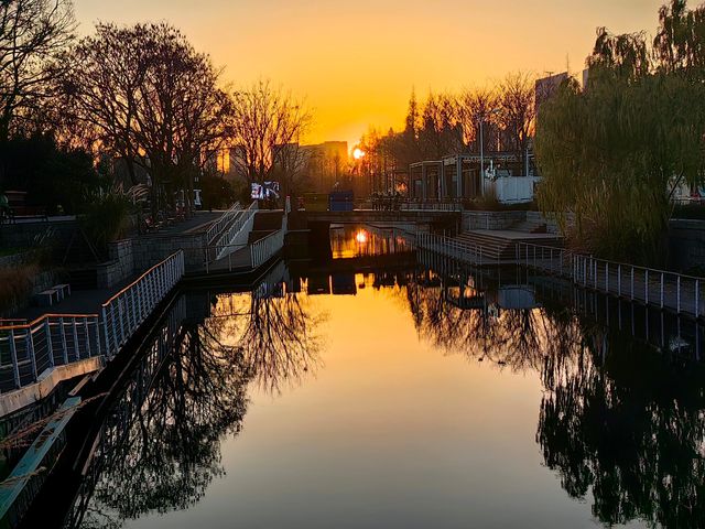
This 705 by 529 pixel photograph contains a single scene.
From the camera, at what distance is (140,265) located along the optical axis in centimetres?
3048

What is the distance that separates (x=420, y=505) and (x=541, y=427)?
3.75 metres

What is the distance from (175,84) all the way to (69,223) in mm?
13136

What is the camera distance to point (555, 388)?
47.4 feet

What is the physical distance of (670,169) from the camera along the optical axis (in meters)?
24.2

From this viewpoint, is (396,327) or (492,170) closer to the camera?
(396,327)

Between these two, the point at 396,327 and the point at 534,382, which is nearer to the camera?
the point at 534,382

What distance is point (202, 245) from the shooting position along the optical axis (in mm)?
31781

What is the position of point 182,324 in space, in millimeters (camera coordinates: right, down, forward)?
(-5302, 1870, 21891)

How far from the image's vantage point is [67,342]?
14.4m

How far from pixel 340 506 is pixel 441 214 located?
40940 millimetres

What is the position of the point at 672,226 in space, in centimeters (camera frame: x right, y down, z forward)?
(1215, -144, 2669)

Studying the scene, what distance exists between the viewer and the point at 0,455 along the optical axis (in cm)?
869

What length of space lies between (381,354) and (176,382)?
5169 millimetres

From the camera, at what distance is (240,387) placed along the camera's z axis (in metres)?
15.3

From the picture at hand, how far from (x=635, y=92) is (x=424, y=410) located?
16274mm

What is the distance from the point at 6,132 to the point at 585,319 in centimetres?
2614

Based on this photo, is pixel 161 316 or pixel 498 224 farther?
pixel 498 224

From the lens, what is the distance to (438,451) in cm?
1110

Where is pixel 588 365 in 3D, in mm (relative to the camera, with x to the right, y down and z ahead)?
(5385, 2297, 16016)

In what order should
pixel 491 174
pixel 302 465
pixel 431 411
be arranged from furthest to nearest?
pixel 491 174
pixel 431 411
pixel 302 465

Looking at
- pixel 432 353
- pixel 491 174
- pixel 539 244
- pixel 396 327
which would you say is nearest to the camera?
pixel 432 353

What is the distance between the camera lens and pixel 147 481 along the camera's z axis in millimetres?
10445
